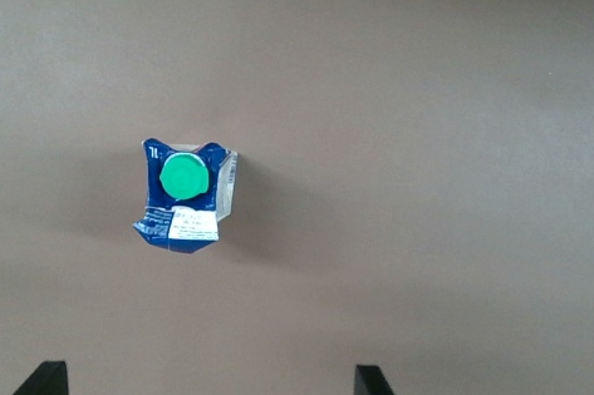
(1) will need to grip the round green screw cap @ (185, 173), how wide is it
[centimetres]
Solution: 3.5 cm
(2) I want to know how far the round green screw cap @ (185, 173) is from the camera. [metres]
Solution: 0.343 m
